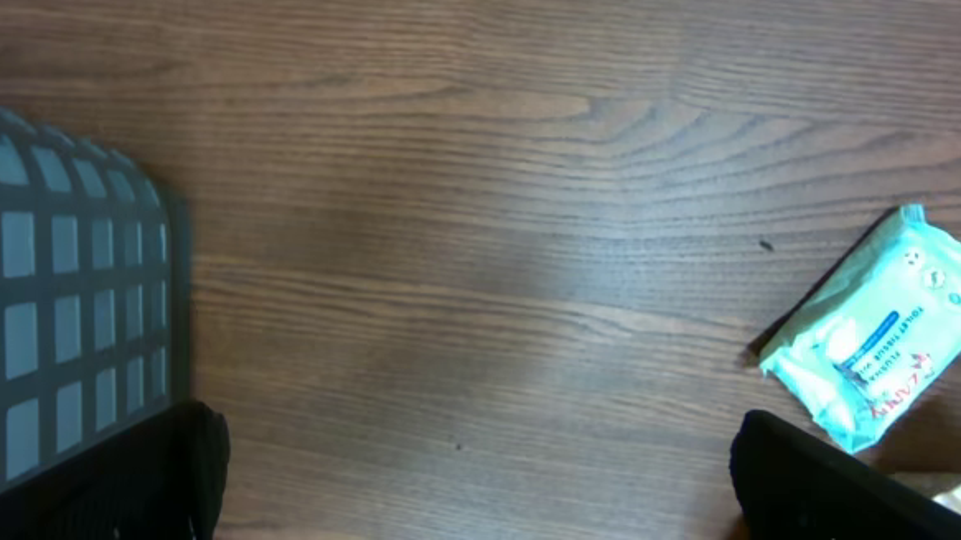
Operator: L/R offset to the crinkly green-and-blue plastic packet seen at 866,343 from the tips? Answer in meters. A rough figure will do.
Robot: Right: 0.21 m.
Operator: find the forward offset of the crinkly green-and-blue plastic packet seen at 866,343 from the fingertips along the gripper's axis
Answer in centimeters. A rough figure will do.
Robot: Around 16 cm.
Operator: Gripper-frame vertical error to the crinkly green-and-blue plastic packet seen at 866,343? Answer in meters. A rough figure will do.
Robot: Down: 0.10 m.
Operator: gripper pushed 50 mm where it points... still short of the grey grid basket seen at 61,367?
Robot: Yes.
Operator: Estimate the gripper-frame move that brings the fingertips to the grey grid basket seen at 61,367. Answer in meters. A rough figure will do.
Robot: Left: 0.16 m, down: 0.06 m and forward: 0.09 m.
